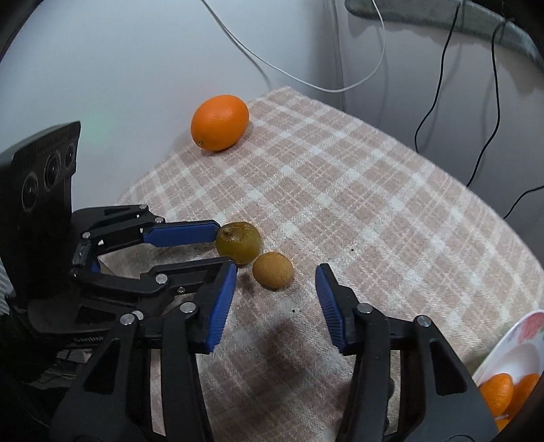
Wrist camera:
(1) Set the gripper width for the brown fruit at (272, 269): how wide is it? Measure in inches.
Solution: about 1.1 in
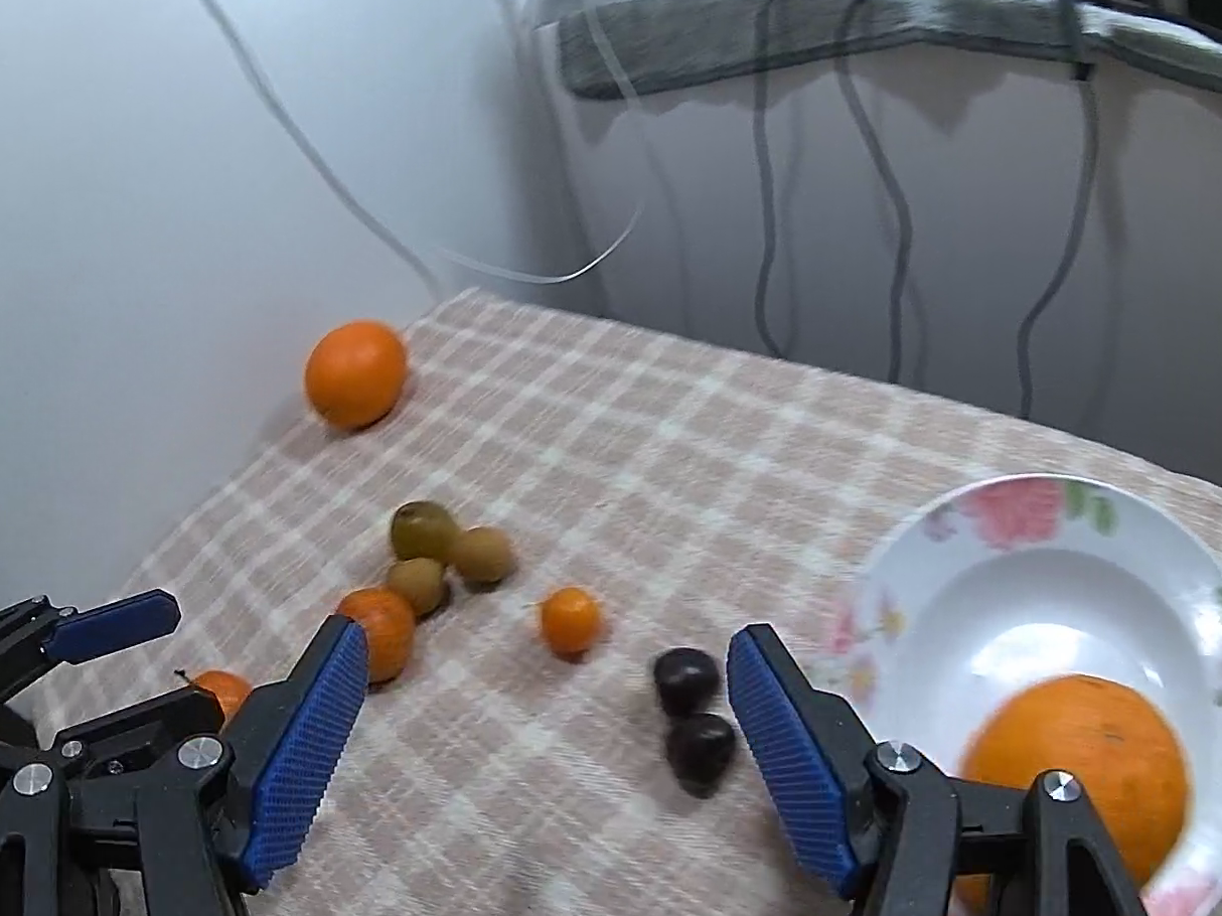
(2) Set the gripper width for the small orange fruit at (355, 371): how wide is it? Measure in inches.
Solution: about 2.8 in
